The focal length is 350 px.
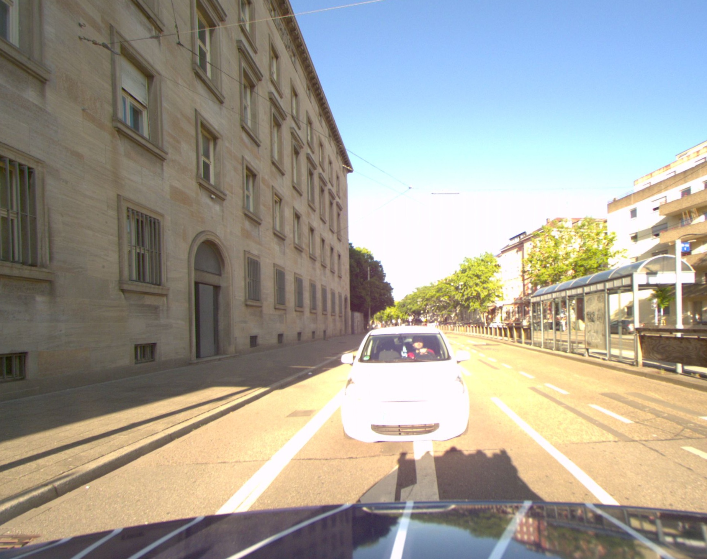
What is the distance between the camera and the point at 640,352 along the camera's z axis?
8.00 meters

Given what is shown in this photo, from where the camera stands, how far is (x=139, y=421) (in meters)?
6.30

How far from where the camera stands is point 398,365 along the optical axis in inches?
235

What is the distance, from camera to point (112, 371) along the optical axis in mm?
9490

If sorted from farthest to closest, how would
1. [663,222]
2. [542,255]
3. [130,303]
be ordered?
[542,255] > [663,222] > [130,303]

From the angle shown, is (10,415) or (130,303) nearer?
(10,415)

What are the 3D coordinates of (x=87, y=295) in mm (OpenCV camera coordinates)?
(-5973, 457, 9167)

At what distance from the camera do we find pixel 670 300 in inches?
1077

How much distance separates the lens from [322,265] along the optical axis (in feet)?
99.1

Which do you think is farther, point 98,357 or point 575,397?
point 98,357

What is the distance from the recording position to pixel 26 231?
8.14 metres

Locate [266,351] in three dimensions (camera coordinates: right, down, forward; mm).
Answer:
(-4207, 3708, 18148)

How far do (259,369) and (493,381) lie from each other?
26.1 feet

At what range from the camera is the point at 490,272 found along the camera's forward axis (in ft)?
201

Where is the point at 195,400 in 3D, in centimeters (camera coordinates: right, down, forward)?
(-333, 263, 787)

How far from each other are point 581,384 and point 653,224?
37974 mm

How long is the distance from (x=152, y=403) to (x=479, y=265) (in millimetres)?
65301

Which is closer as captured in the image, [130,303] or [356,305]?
[130,303]

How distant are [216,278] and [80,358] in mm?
6462

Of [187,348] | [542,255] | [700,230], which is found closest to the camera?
[187,348]

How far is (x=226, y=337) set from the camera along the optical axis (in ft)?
49.0

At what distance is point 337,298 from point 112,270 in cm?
2562

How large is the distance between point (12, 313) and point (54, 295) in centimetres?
83
